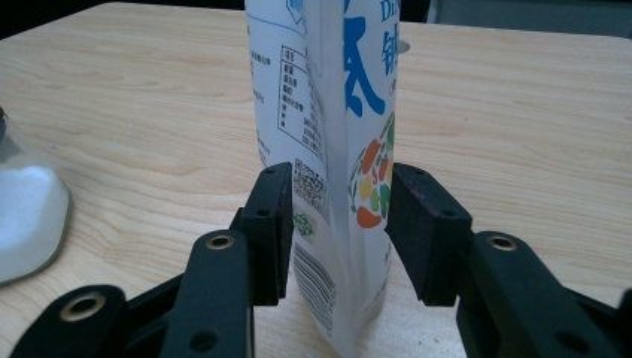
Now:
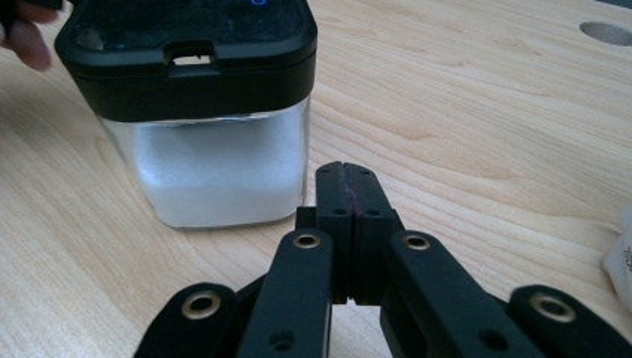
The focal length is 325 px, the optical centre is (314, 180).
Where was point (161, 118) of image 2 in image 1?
out of view
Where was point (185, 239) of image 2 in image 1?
out of view
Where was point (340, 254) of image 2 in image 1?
on the gripper
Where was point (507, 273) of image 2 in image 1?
hidden
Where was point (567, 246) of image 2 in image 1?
hidden
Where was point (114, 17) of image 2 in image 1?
moved
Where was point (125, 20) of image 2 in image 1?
moved
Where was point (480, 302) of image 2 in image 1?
on the gripper
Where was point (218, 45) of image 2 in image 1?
out of view
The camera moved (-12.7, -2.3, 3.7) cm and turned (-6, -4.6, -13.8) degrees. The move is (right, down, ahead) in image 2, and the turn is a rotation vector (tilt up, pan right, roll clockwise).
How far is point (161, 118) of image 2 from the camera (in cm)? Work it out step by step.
In image 1: out of view, so can't triangulate
Estimated depth: about 9.5 cm
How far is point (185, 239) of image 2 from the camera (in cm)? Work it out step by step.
In image 1: out of view, so can't triangulate
Estimated depth: about 14.5 cm
